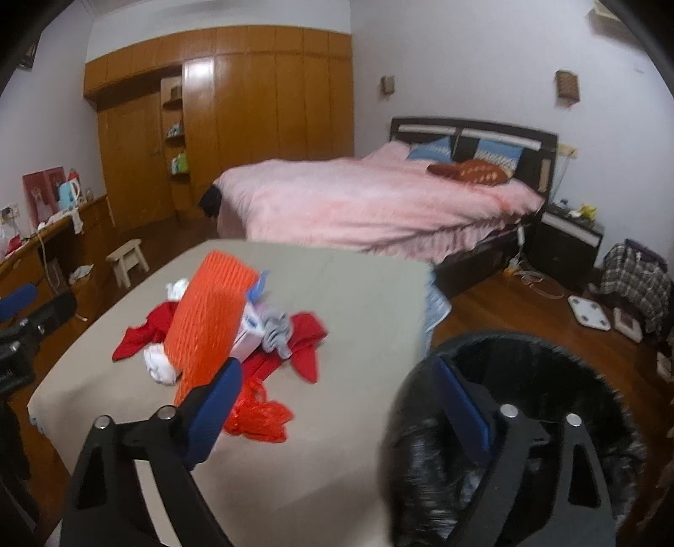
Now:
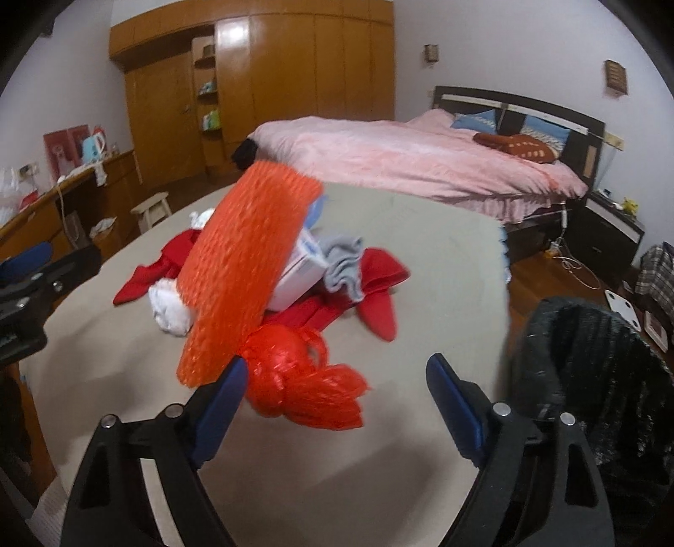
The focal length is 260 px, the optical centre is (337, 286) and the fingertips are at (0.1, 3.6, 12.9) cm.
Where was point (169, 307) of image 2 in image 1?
[160, 366]
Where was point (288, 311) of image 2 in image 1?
[242, 365]
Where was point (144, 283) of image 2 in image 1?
[136, 343]
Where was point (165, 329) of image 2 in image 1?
[158, 381]
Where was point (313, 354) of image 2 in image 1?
[257, 395]
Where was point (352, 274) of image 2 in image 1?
[281, 339]
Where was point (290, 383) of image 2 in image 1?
[241, 413]
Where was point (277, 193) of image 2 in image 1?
[226, 284]
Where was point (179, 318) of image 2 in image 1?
[168, 373]
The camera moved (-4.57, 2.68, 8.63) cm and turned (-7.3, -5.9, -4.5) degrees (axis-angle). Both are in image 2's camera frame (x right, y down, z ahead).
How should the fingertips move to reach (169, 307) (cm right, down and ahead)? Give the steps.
In image 1: (160, 366)
Lens distortion: too large to triangulate
Estimated depth: about 17.9 cm
Right of the camera: about -13.7 cm
Down from the camera: about 1.7 cm
From the fingertips = (right, down, depth) - fingertips = (-13.7, 1.7, 17.9) - (0.1, 3.6, 12.9) = (-13.8, -1.9, 5.0) cm
Would closing now pinch that exact spot? no
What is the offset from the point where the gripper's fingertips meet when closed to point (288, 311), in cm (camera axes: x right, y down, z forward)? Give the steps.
In image 1: (242, 365)
Lens distortion: too large to triangulate
Estimated depth: about 20.1 cm
Right of the camera = (x - centre x) * depth / focal length = (288 - 337) * 20.1 / 260 = -3.8 cm
Down from the camera = (y - centre y) * depth / focal length = (311 - 286) * 20.1 / 260 = 1.9 cm
From the fingertips = (right, down, depth) - fingertips = (-3.8, 1.9, 20.1) - (0.1, 3.6, 12.9) = (-3.9, -1.7, 7.2) cm
Would closing now pinch that exact spot? no
